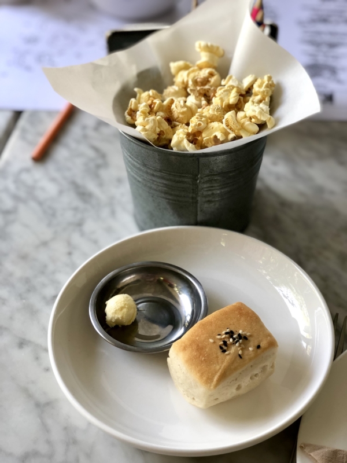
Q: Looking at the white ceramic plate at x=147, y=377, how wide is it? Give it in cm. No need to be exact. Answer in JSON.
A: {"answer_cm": 18}
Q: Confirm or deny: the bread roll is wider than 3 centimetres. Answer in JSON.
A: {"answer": true}
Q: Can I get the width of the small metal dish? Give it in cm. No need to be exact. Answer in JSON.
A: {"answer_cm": 8}
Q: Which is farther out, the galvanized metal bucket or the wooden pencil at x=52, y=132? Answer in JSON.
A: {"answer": "wooden pencil"}
